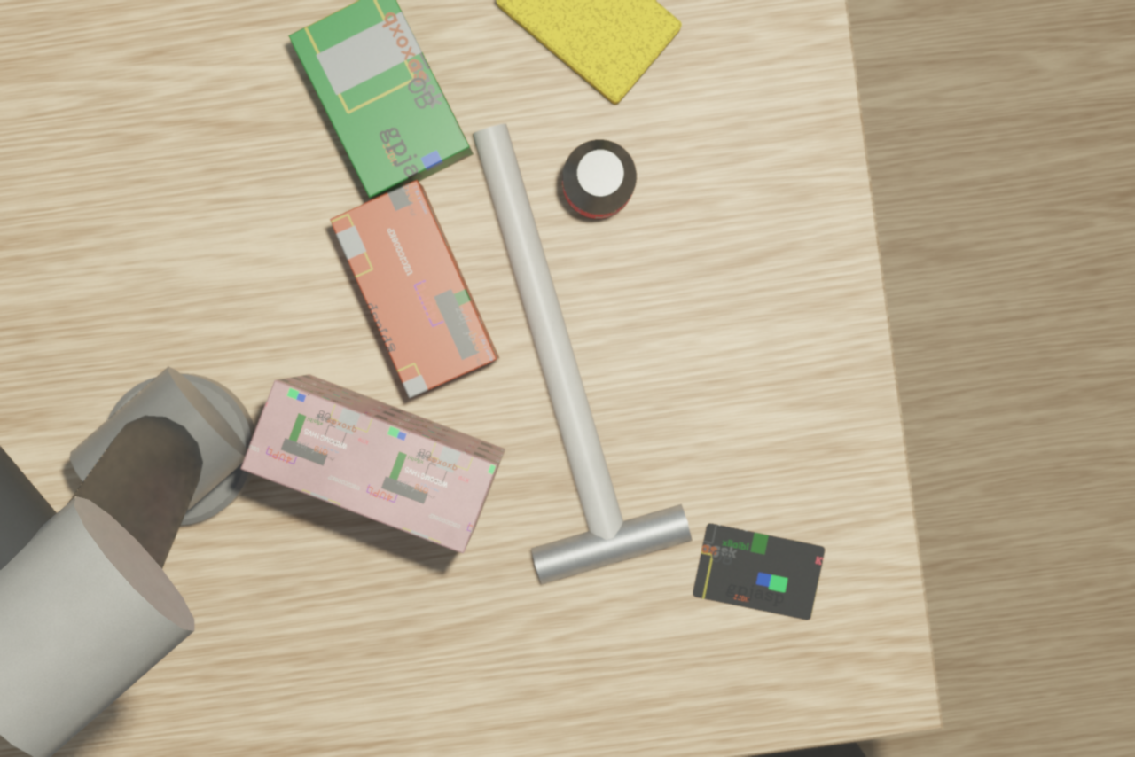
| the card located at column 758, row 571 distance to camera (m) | 1.73 |
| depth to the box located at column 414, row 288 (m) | 1.65 |
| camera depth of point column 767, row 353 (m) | 1.73 |
